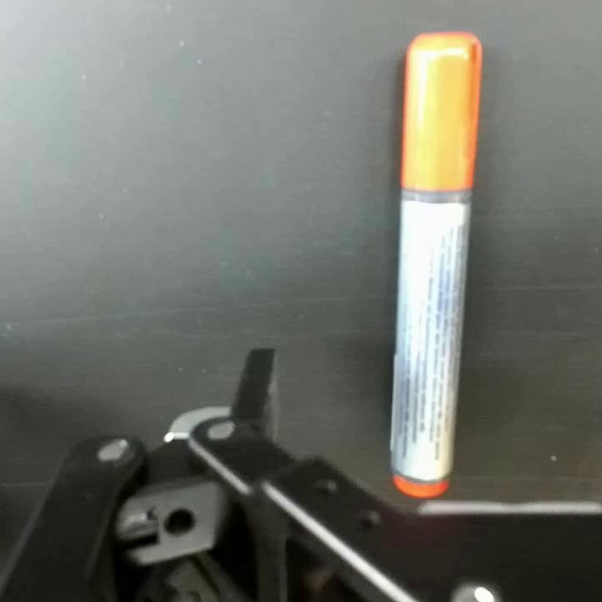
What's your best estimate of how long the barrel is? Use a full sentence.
The estimated length of the barrel is 0.133 m.
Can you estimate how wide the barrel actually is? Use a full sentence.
To fit around the barrel, the fingers should spread 0.018 m.
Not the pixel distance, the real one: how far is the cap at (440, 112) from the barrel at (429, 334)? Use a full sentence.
In the real scene, the cap and the barrel are separated by 0.059 m, point to point.
